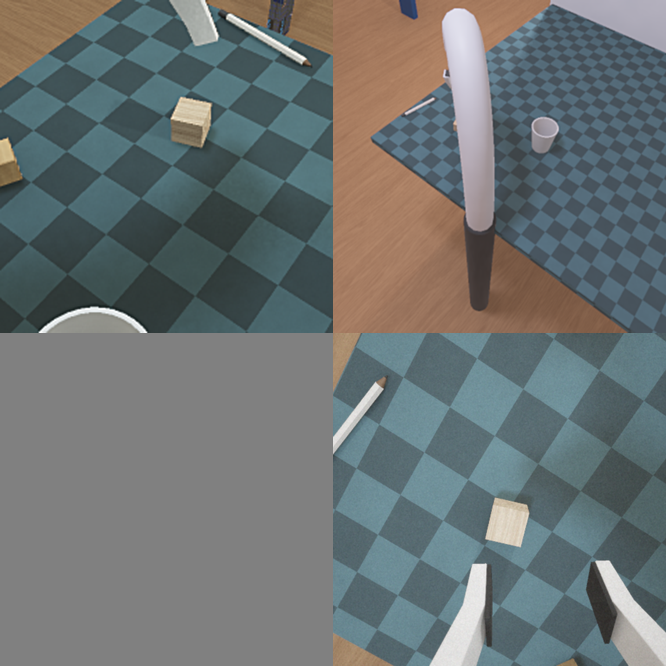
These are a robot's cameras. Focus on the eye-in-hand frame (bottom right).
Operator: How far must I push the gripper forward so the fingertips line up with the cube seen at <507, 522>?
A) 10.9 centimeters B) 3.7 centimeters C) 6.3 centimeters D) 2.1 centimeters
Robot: A) 10.9 centimeters
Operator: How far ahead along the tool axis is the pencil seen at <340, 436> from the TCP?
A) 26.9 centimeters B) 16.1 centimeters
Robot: B) 16.1 centimeters
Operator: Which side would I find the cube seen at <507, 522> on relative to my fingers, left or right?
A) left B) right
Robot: A) left
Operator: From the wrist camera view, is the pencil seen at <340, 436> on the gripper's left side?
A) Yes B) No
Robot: A) Yes
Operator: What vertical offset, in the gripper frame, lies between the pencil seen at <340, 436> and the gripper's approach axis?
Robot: 1.3 centimeters up
